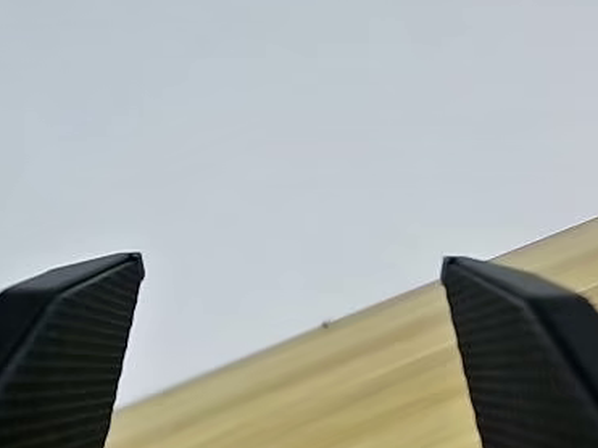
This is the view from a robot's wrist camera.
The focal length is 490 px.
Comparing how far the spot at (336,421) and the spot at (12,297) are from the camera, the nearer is the spot at (12,297).
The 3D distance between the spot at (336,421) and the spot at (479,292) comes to 19 in.
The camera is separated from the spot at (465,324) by 4 in.
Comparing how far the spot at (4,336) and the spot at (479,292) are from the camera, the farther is the spot at (479,292).
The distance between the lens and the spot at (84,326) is 3 in.
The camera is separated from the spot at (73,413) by 3 in.
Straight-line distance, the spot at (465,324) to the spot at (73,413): 3 in.
